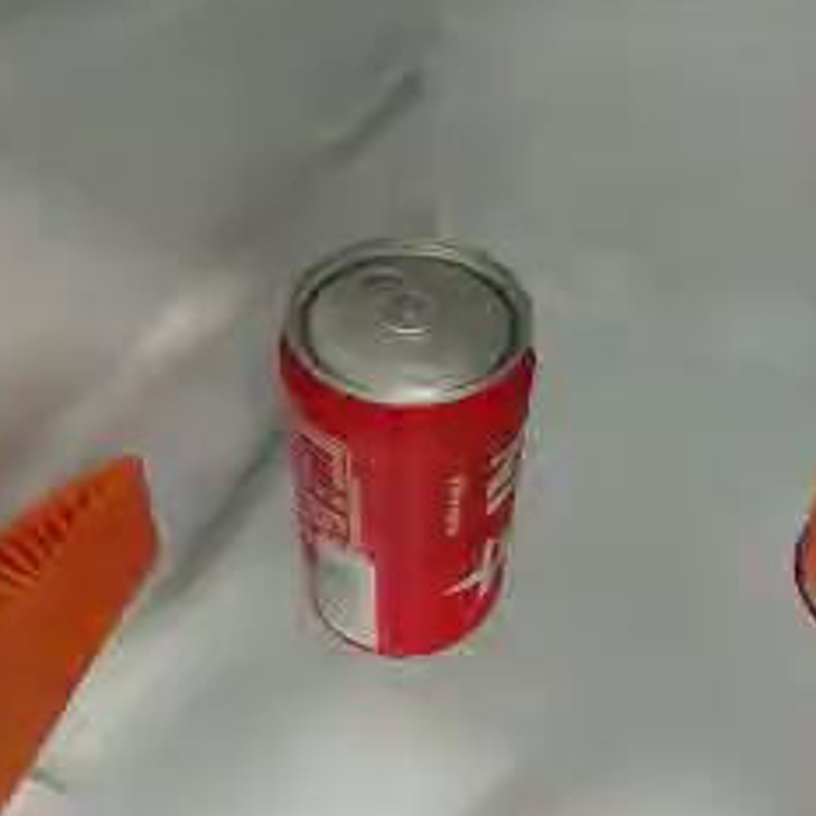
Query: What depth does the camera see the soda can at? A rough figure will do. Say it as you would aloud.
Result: One hundred seventy-seven millimetres
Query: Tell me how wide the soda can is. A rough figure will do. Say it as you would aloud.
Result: Fifty-one millimetres
